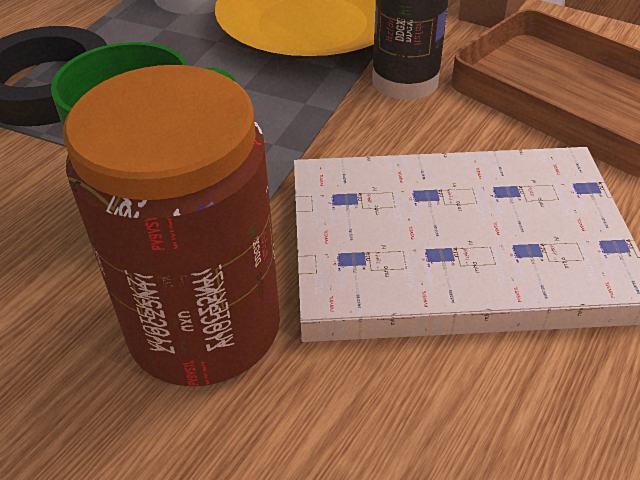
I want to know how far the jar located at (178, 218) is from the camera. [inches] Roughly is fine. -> around 11 inches
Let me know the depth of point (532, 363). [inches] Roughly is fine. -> around 15 inches
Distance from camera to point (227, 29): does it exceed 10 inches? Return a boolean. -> true
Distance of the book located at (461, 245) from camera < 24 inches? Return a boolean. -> true
